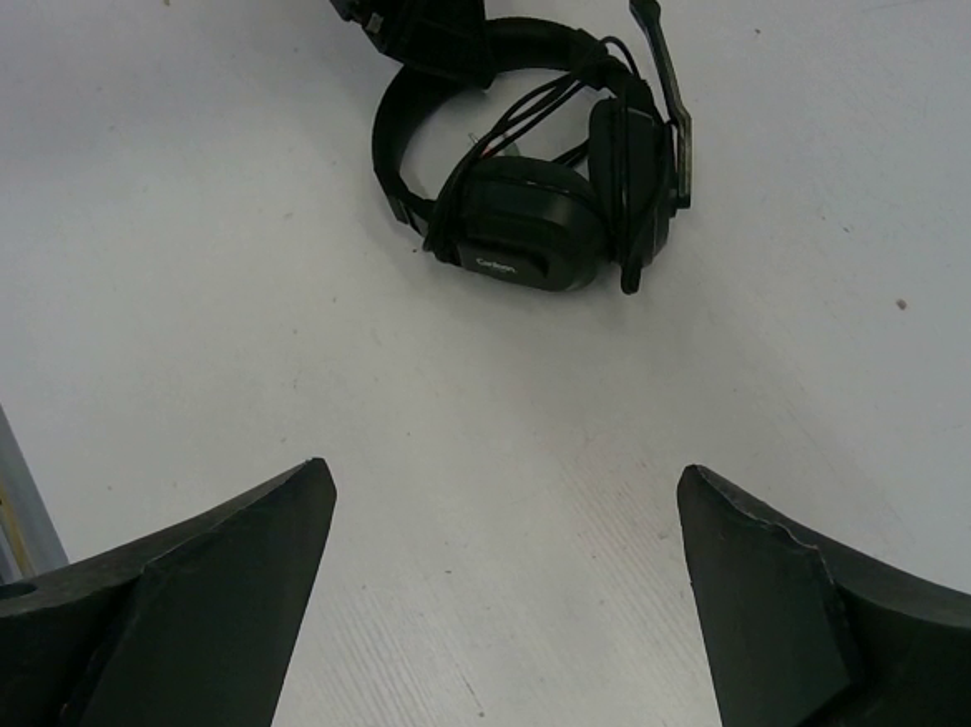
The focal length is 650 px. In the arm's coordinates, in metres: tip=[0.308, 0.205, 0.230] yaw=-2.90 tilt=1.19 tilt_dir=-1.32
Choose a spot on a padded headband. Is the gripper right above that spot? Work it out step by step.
Padded headband: pixel (522, 42)
Spot straight below the gripper: (526, 555)
Error right in the image ~ -0.006 m
Error up in the image ~ 0.308 m
Image right, in the arm's axes = (cos(yaw), sin(yaw)) = (cos(-2.90), sin(-2.90)) = (-0.971, -0.239)
Image up, in the arm's axes = (-sin(yaw), cos(yaw)) = (0.239, -0.971)
Move = error right * image right + error up * image up = -0.006 * (-0.971, -0.239) + 0.308 * (0.239, -0.971) = (0.079, -0.298) m
Target = tip + move = (0.308, 0.205) + (0.079, -0.298) = (0.387, -0.093) m
Distance to move = sqrt(0.079**2 + (-0.298)**2) = 0.308 m
Lined up (within 0.02 m)? 0.308 >= 0.02, so no
